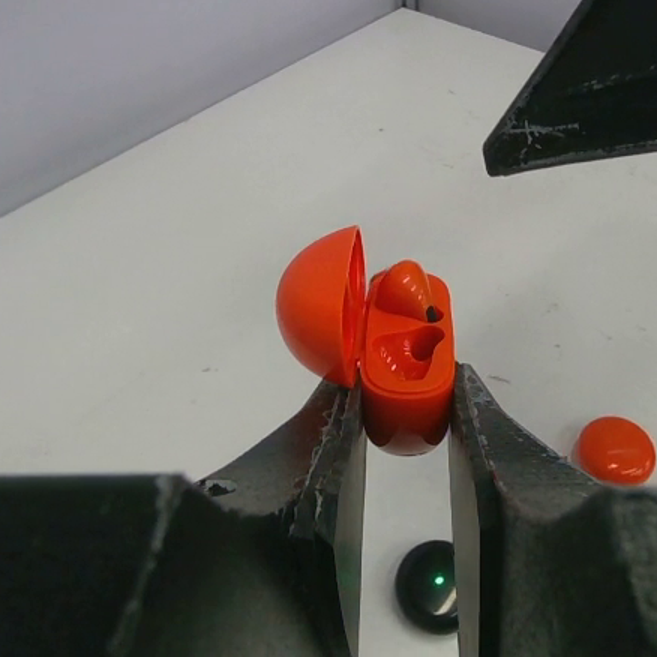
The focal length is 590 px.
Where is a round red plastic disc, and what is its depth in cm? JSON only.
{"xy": [614, 449], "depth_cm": 37.4}
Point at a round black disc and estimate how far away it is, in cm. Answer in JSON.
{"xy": [428, 573], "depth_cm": 32.3}
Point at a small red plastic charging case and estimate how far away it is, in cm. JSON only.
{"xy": [384, 338], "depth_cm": 13.2}
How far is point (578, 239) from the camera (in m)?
0.535
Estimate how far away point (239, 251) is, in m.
0.520
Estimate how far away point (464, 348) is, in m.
0.451
